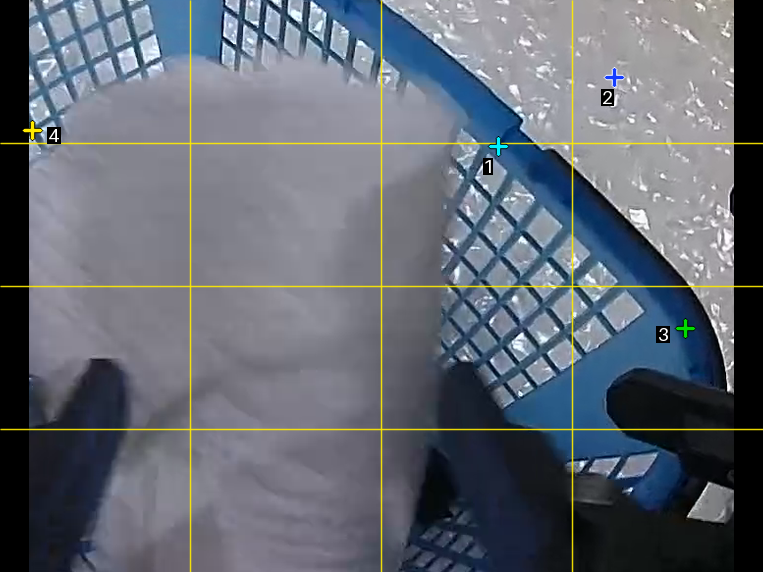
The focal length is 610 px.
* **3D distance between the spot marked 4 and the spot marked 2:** 352 millimetres.
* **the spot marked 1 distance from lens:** 166 millimetres.
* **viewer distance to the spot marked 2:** 370 millimetres.
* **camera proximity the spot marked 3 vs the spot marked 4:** The spot marked 3.
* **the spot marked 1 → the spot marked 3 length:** 73 millimetres.
